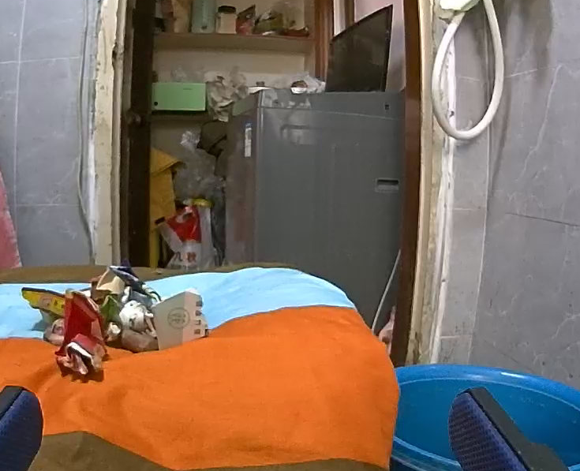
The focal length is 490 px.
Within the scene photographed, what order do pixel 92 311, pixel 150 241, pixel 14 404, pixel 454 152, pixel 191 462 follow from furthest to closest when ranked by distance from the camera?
pixel 150 241 > pixel 454 152 > pixel 92 311 > pixel 191 462 > pixel 14 404

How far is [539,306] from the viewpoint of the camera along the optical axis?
86.0 cm

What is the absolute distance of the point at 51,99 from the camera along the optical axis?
33.63 inches

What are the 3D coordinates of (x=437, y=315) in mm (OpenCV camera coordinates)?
(345, 182, 1083)

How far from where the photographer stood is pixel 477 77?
1009mm

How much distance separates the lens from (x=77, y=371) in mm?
261

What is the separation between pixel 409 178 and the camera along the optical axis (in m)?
1.153

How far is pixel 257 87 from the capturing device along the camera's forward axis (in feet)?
7.043

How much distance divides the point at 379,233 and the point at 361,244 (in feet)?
0.211

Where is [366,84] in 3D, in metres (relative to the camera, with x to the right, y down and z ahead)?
(0.257, -0.492, 1.528)

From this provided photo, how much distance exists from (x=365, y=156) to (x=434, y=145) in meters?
0.367

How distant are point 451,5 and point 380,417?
862 mm

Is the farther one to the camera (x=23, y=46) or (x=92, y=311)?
(x=23, y=46)

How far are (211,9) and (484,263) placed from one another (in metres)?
1.748

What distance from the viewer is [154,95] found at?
1.961 metres

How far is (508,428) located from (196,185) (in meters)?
1.907

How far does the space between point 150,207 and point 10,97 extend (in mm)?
1002

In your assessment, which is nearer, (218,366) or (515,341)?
(218,366)

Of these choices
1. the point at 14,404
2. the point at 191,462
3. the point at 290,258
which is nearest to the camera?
the point at 14,404

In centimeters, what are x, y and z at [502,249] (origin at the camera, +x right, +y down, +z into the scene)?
(46.8, 2.8, 99.6)

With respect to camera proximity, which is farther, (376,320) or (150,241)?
(150,241)

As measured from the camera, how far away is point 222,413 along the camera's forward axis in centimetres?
25.4

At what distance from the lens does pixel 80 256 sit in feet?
2.977
